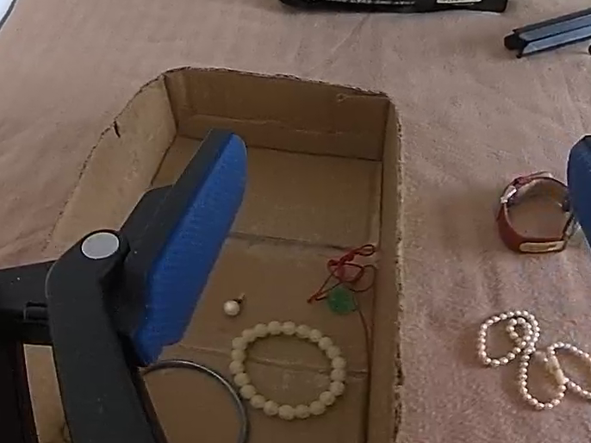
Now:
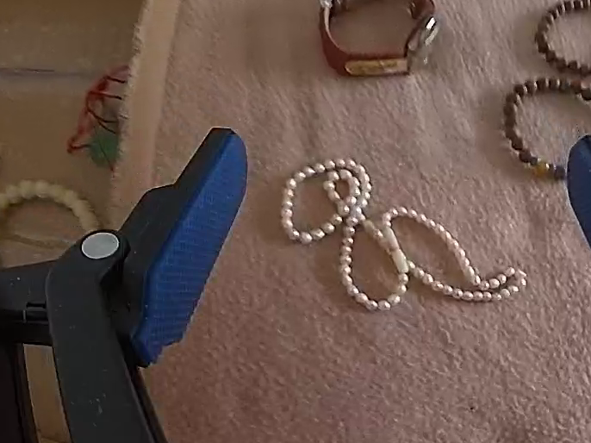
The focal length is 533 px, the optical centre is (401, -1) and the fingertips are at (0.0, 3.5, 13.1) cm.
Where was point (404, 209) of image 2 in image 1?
[562, 343]
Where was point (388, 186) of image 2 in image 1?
[550, 328]
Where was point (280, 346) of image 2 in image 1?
[475, 435]
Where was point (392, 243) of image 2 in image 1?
[554, 365]
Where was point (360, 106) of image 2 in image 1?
[529, 274]
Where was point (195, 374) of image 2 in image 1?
out of view
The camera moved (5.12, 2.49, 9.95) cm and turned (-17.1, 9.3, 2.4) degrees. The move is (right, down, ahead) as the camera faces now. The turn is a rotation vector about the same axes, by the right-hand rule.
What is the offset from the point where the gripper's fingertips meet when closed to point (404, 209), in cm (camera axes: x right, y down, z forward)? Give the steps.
In image 1: (562, 343)
Lens distortion: too large to triangulate
Depth ~ 20.1 cm
Right of the camera ~ 0.1 cm
Down from the camera ~ 8.4 cm
Offset = (right, down, depth) - fingertips = (0.1, 8.4, 20.1) - (0.0, 3.5, 13.1) = (0.1, 4.9, 7.0) cm
Between the fingers? no
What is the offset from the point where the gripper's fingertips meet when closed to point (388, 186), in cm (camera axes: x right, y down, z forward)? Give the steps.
In image 1: (550, 328)
Lens distortion: too large to triangulate
Depth ~ 21.0 cm
Right of the camera ~ -0.6 cm
Down from the camera ~ 7.7 cm
Offset = (right, down, depth) - fingertips = (-0.6, 7.7, 21.0) - (0.0, 3.5, 13.1) = (-0.6, 4.2, 7.9) cm
Between the fingers? no
